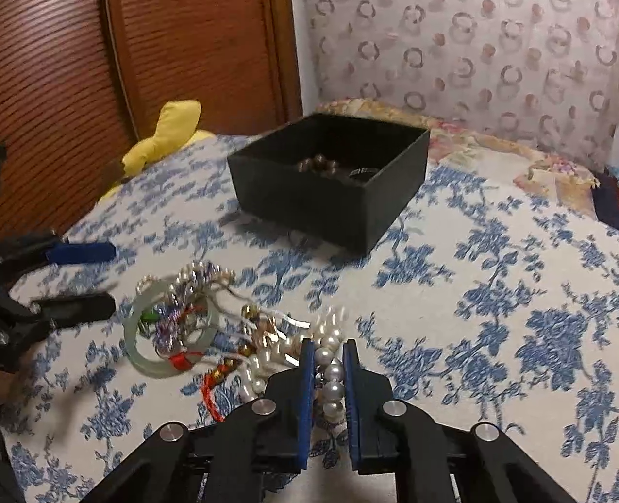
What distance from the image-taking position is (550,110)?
4.127 ft

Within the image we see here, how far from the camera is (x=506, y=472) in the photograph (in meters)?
0.045

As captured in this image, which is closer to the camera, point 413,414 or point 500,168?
point 413,414

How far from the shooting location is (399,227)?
0.226 metres

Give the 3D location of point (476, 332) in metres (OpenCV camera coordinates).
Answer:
(0.095, 0.045, 0.148)

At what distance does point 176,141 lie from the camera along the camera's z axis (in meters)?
0.638

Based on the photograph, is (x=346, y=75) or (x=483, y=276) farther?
(x=346, y=75)

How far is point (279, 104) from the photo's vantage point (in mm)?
1309

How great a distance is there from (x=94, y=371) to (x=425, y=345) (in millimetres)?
217

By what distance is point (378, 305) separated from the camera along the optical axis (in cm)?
17.4

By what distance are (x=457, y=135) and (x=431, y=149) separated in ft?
0.740

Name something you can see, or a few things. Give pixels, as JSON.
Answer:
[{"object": "pearl strand", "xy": [333, 383]}]

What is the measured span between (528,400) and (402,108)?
2144 mm

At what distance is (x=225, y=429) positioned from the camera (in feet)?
0.214

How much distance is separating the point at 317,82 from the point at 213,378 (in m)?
2.388

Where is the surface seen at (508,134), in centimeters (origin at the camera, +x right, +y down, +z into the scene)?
(128.3, -80.3, 154.2)

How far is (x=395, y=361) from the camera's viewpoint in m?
0.145

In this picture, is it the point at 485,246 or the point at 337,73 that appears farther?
the point at 337,73
